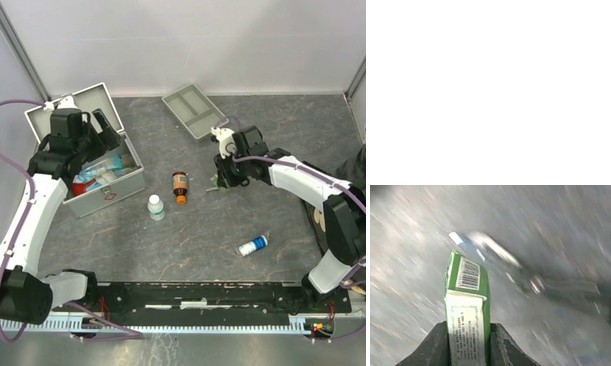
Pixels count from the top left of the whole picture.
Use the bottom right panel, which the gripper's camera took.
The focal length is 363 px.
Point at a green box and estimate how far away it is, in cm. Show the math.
Pixel: (465, 297)
Endpoints: (449, 337), (488, 337)
Span in the image = 488 - 449 = 39 px
Physical span ~ 1.4 cm
Distance from the camera = focal length * physical span / span in the image = 363 * 1.4 / 39 = 13.0 cm
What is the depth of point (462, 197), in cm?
21.2
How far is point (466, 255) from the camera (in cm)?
21.7
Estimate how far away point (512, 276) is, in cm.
21.4
